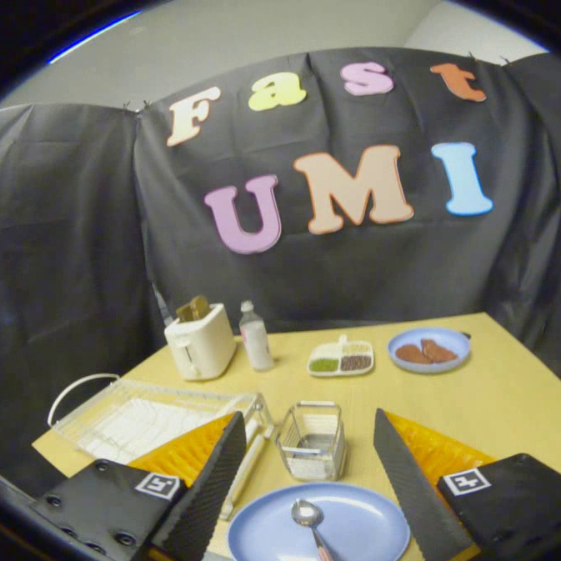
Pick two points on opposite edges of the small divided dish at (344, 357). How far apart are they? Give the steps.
True size ~ 15.7 cm
Edges: (310, 355), (373, 355)
Size in pixels = 373 - 310 = 63 px
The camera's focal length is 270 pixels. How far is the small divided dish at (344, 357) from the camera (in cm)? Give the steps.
Depth = focal length * true size / size in pixels = 270 * 15.7 / 63 = 67.3 cm
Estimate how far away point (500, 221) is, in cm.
71.2
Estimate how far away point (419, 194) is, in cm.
77.8
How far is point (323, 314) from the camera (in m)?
1.008
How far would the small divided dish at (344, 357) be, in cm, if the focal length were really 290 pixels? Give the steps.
Depth = focal length * true size / size in pixels = 290 * 15.7 / 63 = 72.3 cm
